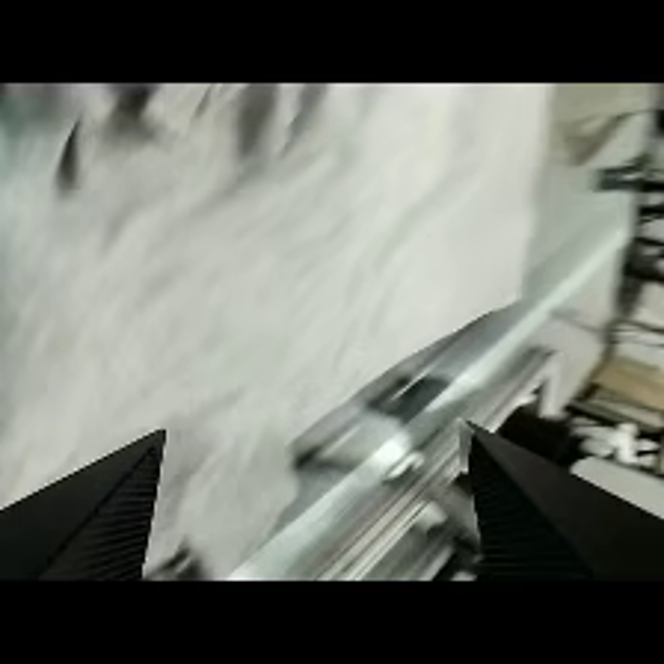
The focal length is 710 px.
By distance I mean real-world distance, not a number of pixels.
The spot at (386, 309) and the spot at (149, 164) are 29.3 cm apart.
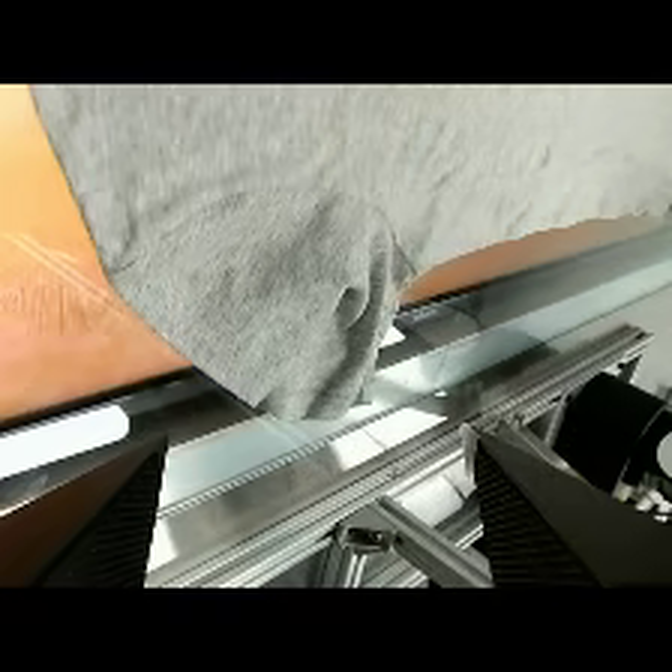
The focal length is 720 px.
The spot at (598, 163) and the spot at (40, 310) are 47.8 cm apart.
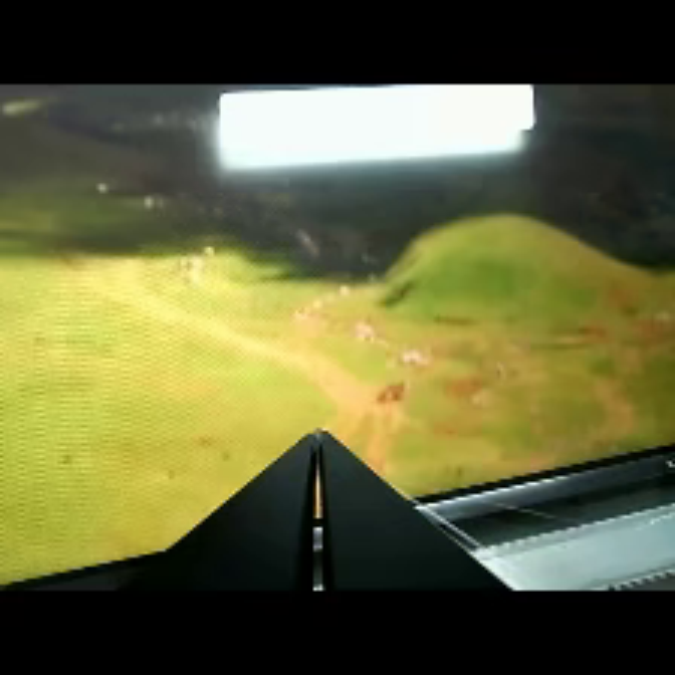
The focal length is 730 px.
The spot at (667, 525) and the spot at (589, 170) are 20.9 cm apart.
